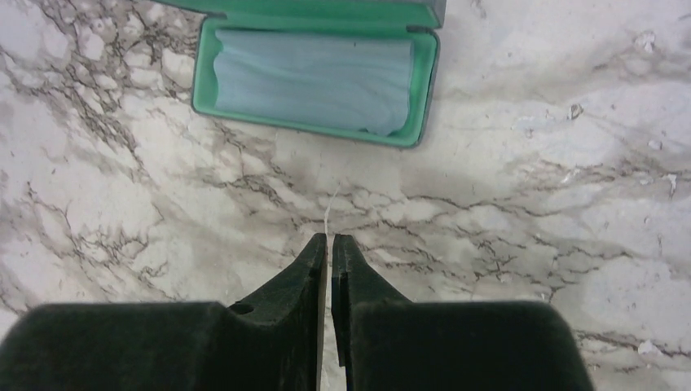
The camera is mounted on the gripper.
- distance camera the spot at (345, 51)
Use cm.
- Somewhere near 21.8 centimetres.
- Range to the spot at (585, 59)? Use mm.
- 187 millimetres or so.
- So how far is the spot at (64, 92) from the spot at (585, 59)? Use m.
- Just about 0.392 metres.
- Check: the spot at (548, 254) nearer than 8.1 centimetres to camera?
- no
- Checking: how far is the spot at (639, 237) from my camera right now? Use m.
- The spot at (639, 237) sits about 0.186 metres away.
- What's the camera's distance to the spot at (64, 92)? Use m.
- It's roughly 0.303 metres from the lens.
